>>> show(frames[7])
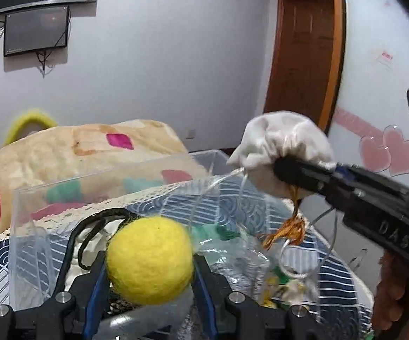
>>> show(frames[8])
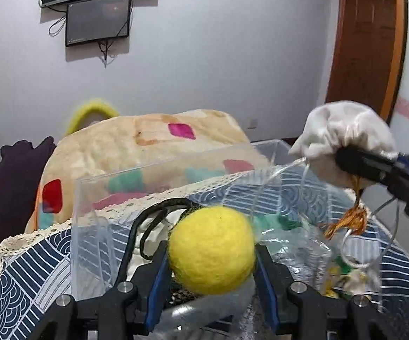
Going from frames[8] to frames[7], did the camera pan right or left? right
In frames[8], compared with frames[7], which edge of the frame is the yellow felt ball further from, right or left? left
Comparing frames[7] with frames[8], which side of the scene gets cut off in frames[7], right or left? left
